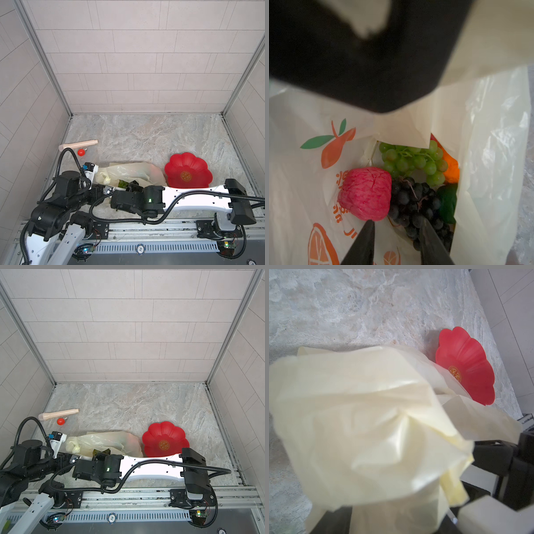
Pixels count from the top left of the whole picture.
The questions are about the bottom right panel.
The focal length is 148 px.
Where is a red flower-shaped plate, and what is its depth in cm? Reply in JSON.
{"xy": [465, 368], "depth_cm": 50.4}
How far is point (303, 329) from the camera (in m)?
0.29
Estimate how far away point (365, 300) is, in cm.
37.6
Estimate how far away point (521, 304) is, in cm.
61.9
